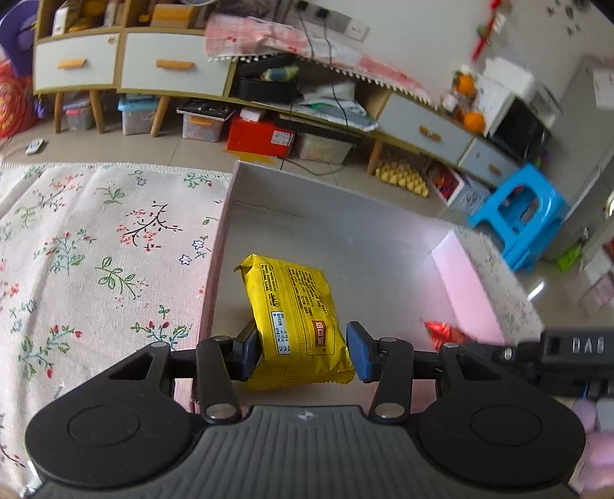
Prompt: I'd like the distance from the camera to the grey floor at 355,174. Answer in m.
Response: 1.123 meters

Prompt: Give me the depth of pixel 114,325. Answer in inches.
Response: 6.0 inches

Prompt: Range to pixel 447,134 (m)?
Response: 1.011 meters

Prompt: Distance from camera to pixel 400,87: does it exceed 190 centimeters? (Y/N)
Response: N

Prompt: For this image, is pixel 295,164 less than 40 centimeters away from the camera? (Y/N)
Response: N

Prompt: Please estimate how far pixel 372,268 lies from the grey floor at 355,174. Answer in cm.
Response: 92.9 centimeters

